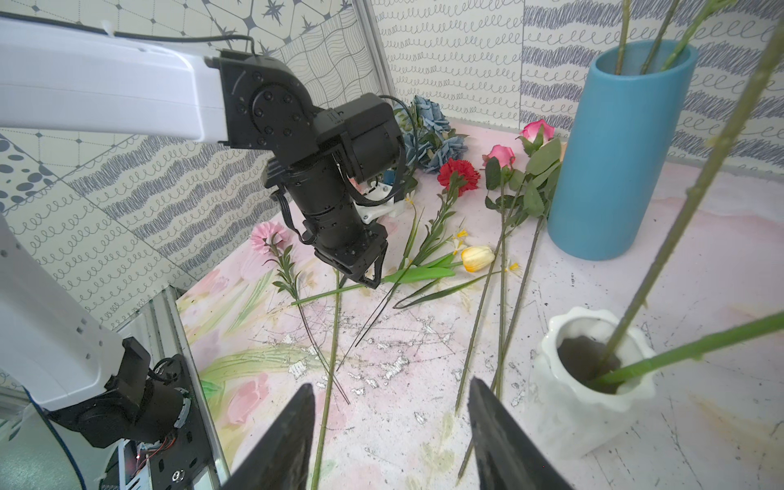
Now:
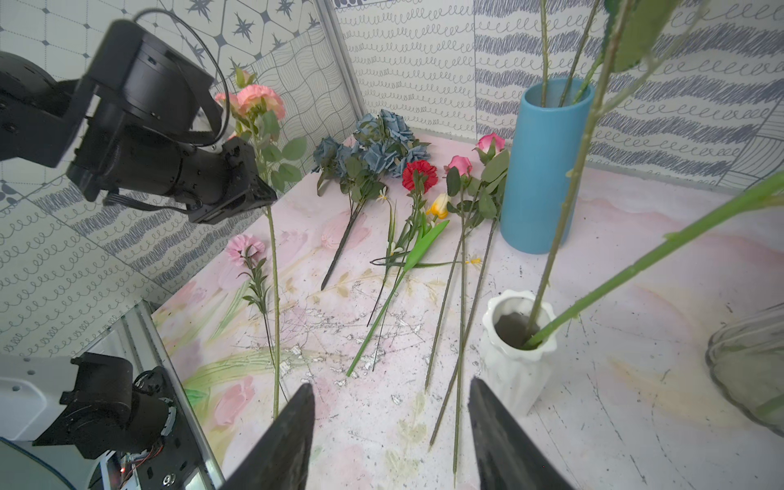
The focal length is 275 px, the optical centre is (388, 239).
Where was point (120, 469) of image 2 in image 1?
[136, 456]
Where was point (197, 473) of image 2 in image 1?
[207, 472]
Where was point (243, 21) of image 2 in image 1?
[273, 2]
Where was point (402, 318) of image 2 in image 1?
[429, 325]
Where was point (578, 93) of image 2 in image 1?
[670, 58]
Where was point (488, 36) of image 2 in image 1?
[541, 6]
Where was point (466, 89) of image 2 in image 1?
[510, 71]
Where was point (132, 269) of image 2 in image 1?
[160, 254]
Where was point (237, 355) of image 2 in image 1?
[253, 349]
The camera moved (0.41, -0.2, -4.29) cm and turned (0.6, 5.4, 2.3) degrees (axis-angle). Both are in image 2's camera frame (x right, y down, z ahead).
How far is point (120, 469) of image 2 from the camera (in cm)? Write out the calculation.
Match in image 1: (136, 456)
Lens distortion: small, but non-square pixels can throw off triangulation
Estimated depth ≈ 37.2 cm
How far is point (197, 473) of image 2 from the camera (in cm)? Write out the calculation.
Match in image 1: (207, 472)
Lens distortion: small, but non-square pixels can throw off triangulation
Estimated depth ≈ 36.2 cm
